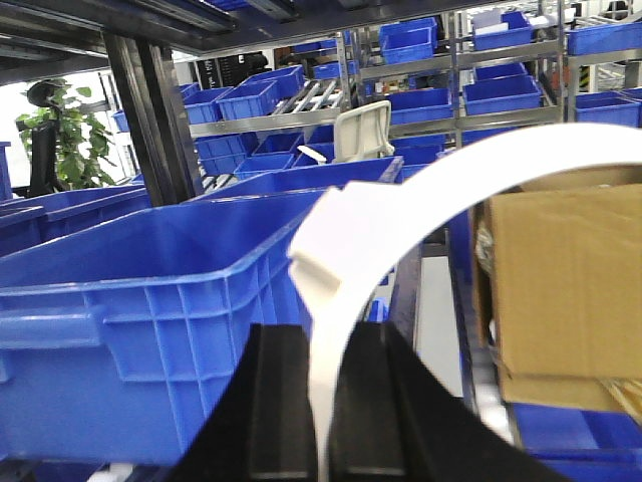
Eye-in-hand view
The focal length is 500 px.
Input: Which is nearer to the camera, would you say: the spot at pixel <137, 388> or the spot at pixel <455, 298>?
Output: The spot at pixel <137, 388>.
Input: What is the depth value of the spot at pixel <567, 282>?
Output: About 40.4 cm.
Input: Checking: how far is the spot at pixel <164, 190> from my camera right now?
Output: About 100.0 cm.
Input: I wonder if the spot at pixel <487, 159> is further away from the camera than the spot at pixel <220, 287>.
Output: No.
